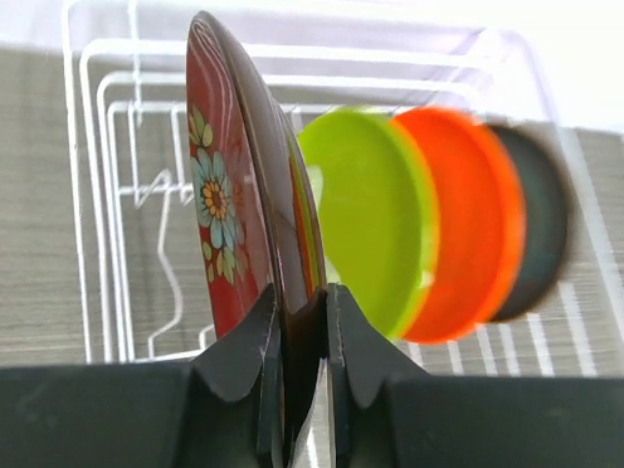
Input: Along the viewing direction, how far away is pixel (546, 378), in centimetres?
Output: 3 cm, roughly.
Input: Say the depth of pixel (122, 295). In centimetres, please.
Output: Maybe 32 cm.
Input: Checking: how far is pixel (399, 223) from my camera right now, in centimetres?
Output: I'd say 25 cm.
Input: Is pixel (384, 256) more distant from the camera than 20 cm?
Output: Yes.
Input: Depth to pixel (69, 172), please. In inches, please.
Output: Around 13 in.
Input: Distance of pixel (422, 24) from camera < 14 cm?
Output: No.
